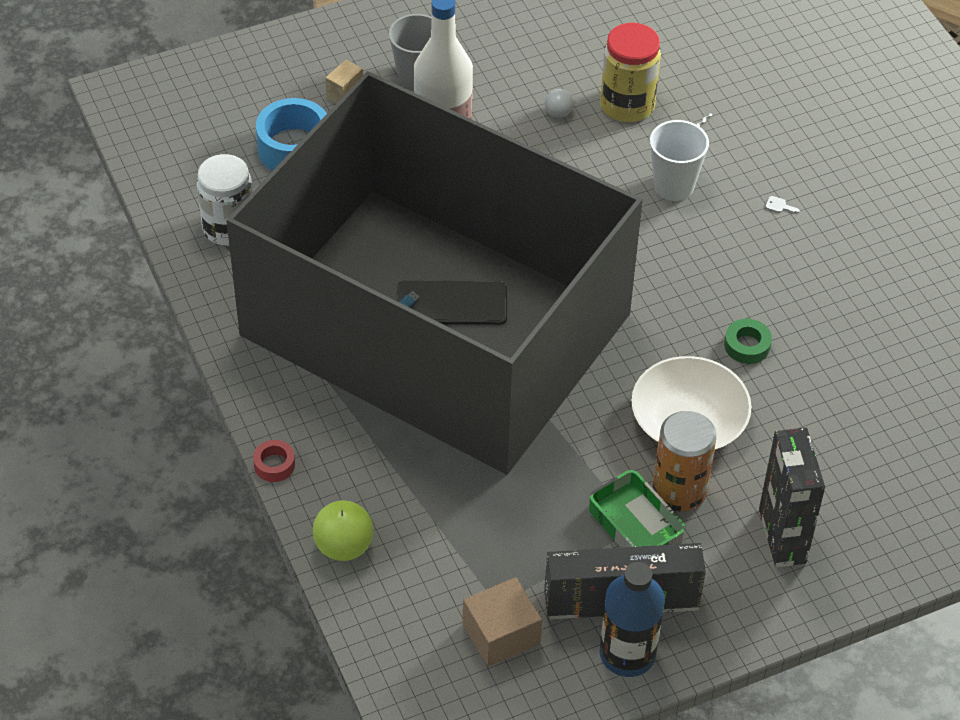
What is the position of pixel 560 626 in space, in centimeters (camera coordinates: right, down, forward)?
(9.3, 30.7, 252.1)

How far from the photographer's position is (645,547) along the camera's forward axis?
248.8 cm

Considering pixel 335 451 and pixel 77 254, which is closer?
pixel 335 451

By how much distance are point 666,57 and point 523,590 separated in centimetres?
94.9

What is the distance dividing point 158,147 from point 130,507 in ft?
2.59

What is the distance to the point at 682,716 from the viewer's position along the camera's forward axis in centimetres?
332.9

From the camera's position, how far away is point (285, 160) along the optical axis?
266.5cm

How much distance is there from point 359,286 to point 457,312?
0.27 metres

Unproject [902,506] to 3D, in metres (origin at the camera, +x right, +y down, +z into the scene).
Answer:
(0.508, 0.176, 2.632)

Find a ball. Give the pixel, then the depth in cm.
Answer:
(559, 103), 299.3 cm

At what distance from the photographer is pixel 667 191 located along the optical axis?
2.92 meters

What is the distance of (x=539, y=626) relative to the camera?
2.47 meters

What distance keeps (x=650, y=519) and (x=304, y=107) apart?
778 millimetres

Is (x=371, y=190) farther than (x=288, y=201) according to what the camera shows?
Yes

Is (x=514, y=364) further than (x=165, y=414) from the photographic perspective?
No

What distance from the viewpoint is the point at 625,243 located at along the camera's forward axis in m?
2.65

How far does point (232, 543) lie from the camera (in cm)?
350.9

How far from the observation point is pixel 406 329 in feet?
8.37
